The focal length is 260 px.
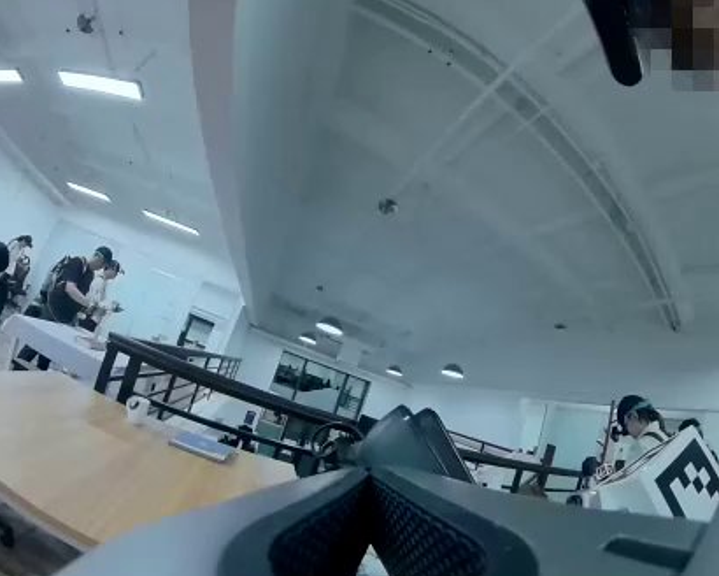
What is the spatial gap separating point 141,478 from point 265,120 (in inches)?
78.18

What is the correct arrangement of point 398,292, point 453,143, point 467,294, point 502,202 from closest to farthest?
point 453,143
point 502,202
point 467,294
point 398,292

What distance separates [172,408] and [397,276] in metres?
4.011

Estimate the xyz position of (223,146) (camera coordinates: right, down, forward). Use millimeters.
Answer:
(-772, -844, 1404)

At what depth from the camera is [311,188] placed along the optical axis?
3632 millimetres

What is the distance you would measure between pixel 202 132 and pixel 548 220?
10.989 ft

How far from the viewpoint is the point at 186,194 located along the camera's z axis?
445.1 centimetres

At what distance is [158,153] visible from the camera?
11.955 ft

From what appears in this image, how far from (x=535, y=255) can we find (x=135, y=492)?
4.132 m

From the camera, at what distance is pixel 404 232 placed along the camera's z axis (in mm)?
3783

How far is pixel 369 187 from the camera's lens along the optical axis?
332.6 cm

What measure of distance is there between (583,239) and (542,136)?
1596 mm

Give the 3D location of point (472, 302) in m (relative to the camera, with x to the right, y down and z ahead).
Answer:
(2.007, 0.221, 4.512)

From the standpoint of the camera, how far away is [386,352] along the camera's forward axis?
6.936m

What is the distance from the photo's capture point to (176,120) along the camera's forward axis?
3.024 m

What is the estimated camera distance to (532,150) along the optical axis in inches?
86.48

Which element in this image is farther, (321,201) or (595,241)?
(321,201)

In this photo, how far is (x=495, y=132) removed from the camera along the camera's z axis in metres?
2.227

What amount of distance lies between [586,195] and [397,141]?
2044 mm

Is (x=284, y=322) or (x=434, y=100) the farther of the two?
(x=284, y=322)

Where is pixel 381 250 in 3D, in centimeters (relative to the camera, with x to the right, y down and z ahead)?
(34.5, -60.4, 424.8)

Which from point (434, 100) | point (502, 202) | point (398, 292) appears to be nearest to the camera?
point (434, 100)

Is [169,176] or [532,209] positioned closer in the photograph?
[532,209]
